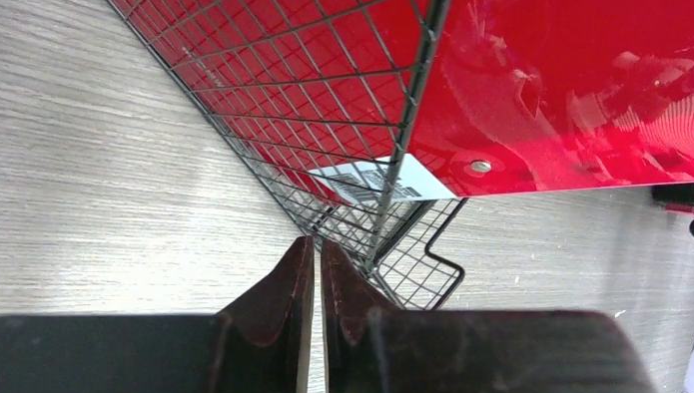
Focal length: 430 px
### How far are the point at (122,260) and the point at (67,172) from each other? (Unit: inches)
2 in

### Need depth of the point at (122,260) from the camera. (Unit: inches)
9 in

### Which is the more distant of the point at (67,172) and the point at (155,301)?
the point at (155,301)

### Give the depth of the point at (208,247) relative to the camera. (Unit: inches)
10 in

### Under 49 in from the camera, the point at (635,243)? Answer yes or no.
yes

